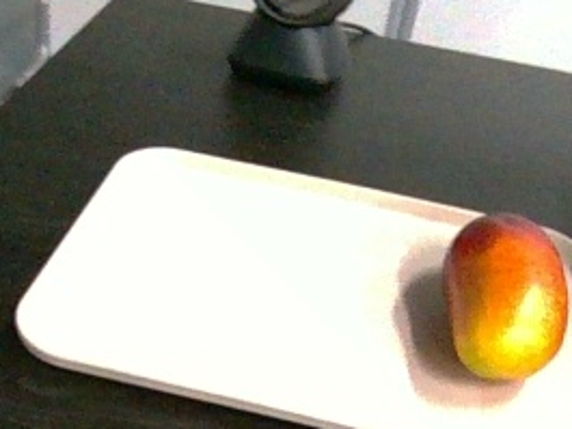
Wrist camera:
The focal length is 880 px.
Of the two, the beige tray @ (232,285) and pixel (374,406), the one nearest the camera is pixel (374,406).
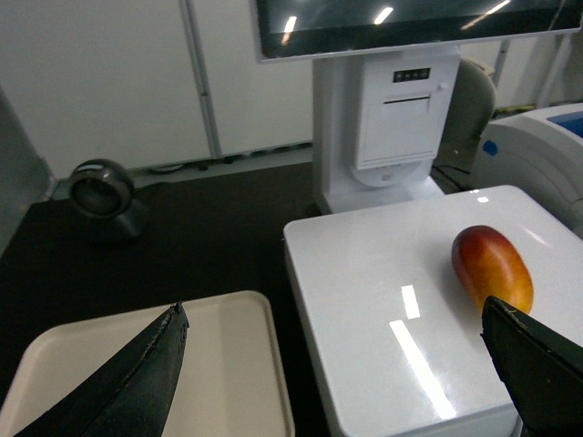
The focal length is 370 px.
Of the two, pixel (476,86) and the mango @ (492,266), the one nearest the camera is the mango @ (492,266).
